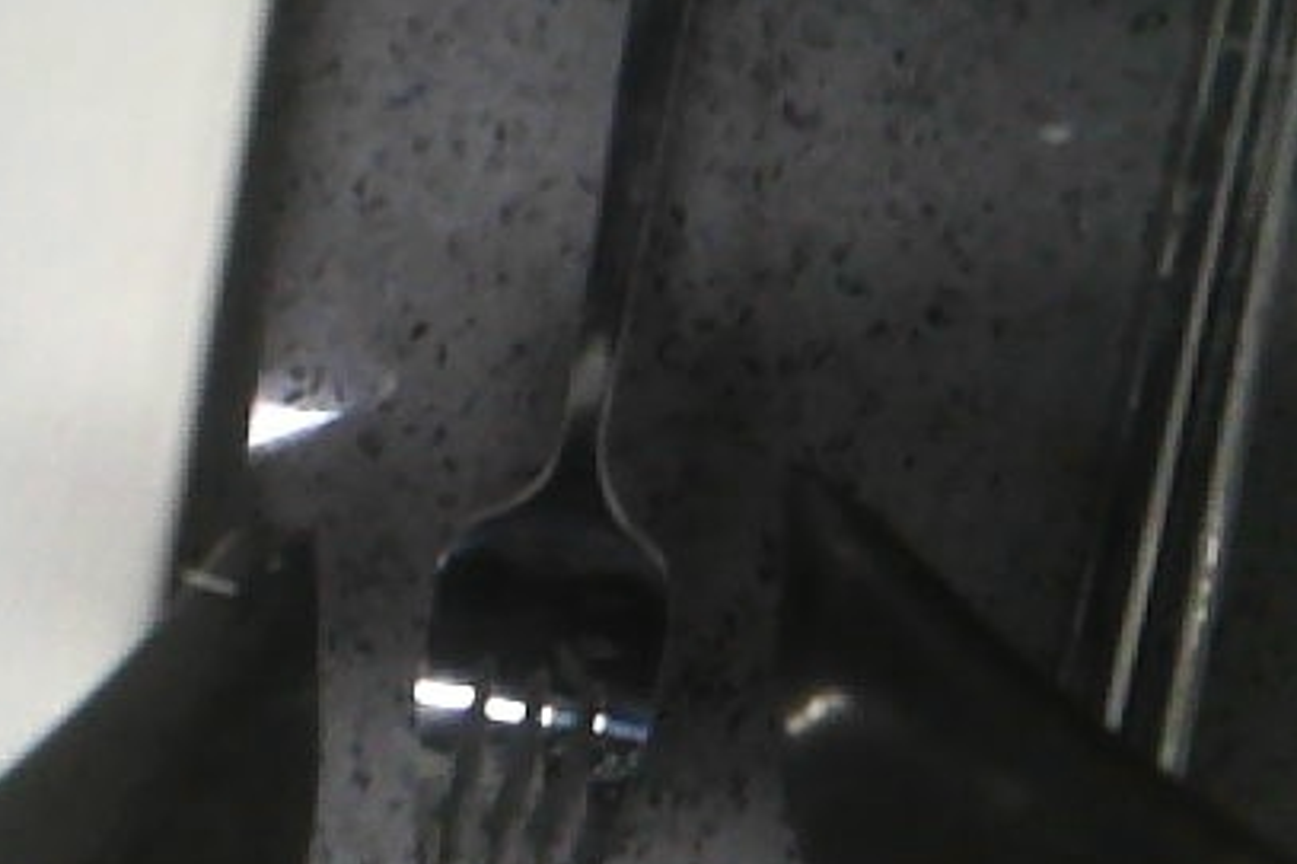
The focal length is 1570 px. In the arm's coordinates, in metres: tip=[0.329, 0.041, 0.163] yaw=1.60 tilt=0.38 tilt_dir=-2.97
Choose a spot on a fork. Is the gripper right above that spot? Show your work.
Fork: pixel (540, 674)
Spot straight below the gripper: (587, 522)
Gap right in the picture: about -0.005 m
Gap up in the picture: about -0.015 m
Picture right, in the arm's axes = (cos(yaw), sin(yaw)) = (cos(1.60), sin(1.60)) = (-0.029, 1.000)
Picture up, in the arm's axes = (-sin(yaw), cos(yaw)) = (-1.000, -0.029)
Move = gap right * picture right + gap up * picture up = -0.005 * (-0.029, 1.000) + (-0.015) * (-1.000, -0.029) = (0.015, -0.005) m
Goal = tip + move = (0.329, 0.041) + (0.015, -0.005) = (0.344, 0.036) m
Length of the move = sqrt(0.015^2 + (-0.005)^2) = 0.016 m
Lined up (within 0.02 m)? 0.016 < 0.02, so yes
